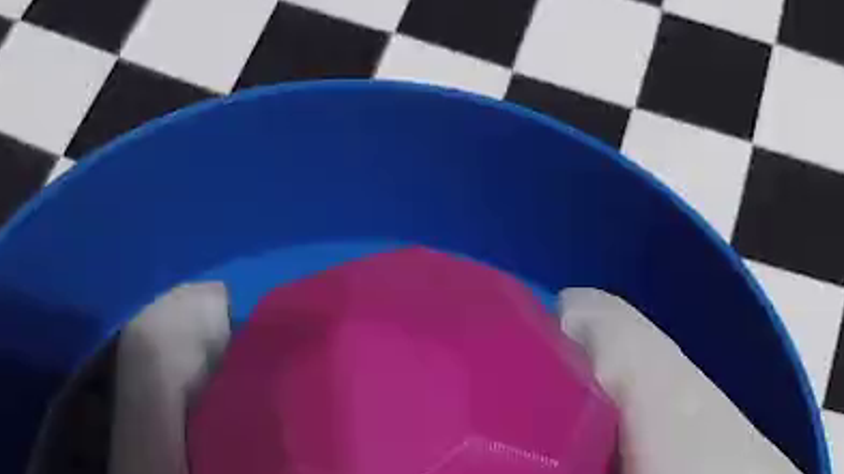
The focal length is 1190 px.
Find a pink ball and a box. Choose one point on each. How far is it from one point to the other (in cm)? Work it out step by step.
Pink ball: at (402, 466), depth ≈ 8.1 cm
Box: at (361, 157), depth ≈ 15.3 cm
Offset in the image plane ≈ 2.2 cm
Depth offset = 15.3 - 8.1 = 7.2 cm
Distance = sqrt(offset in the image plane^2 + depth offset^2) = sqrt(2.2^2 + 7.2^2) = 7.5 cm
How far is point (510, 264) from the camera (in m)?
0.169
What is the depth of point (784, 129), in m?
0.185
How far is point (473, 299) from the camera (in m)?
0.096
